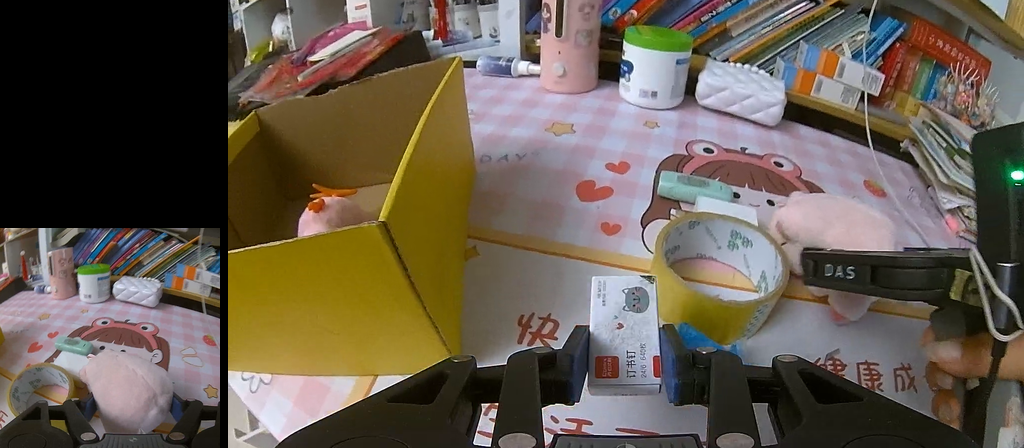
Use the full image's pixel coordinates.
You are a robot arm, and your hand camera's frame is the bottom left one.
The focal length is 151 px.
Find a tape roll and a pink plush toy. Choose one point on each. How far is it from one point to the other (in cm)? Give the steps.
Tape roll: at (40, 384), depth: about 18.1 cm
Pink plush toy: at (129, 386), depth: about 10.4 cm
Gap across the image: about 12.8 cm
Depth gap = 18.1 - 10.4 = 7.7 cm
Straight-line distance = sqrt(gap across the image^2 + depth gap^2) = sqrt(12.8^2 + 7.7^2) = 14.9 cm
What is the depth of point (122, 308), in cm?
36.6
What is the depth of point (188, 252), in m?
0.361
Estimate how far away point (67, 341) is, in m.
0.234
